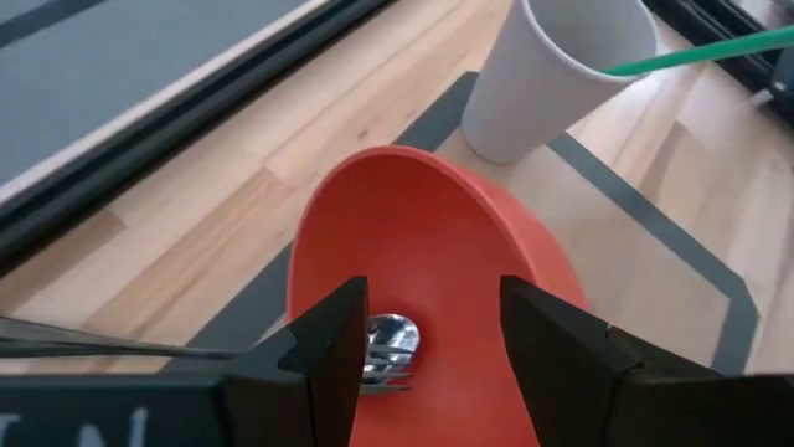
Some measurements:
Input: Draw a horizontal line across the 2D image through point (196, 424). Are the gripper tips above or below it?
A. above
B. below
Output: A
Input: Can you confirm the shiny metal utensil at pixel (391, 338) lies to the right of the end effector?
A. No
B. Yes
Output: A
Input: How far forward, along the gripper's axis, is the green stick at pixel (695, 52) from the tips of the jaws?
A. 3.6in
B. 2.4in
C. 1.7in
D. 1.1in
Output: A
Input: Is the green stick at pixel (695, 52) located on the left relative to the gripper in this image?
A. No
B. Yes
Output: A
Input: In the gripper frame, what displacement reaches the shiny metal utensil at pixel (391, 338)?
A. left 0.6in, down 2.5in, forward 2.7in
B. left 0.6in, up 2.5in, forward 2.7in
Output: A
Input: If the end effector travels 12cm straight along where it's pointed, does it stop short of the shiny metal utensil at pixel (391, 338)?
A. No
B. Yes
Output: A
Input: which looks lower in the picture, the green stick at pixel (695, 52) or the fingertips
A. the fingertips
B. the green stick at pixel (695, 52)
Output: A
